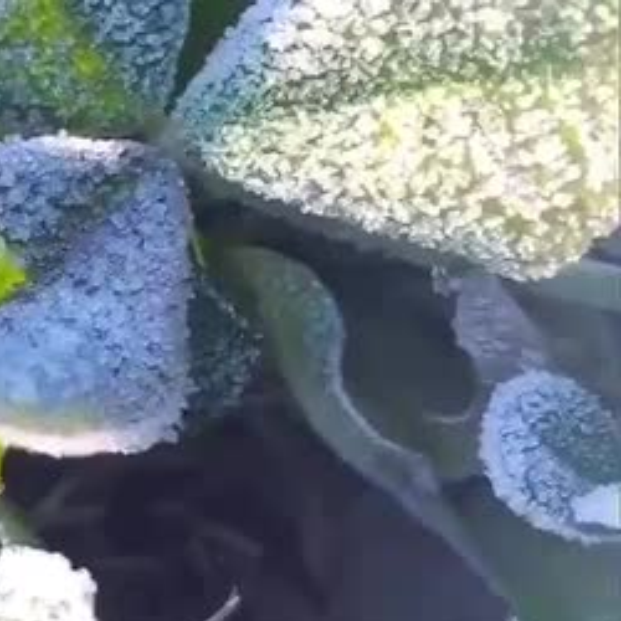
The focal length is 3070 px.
the green leaf at pixel [326, 391] depth estimate: 15.3 cm
point [604, 53] depth estimate: 13.3 cm
point [155, 406] depth estimate: 14.0 cm
point [383, 329] depth estimate: 16.5 cm
point [21, 349] depth estimate: 13.5 cm
3D dist the green leaf at pixel [326, 391] to point [604, 53]: 2.8 cm
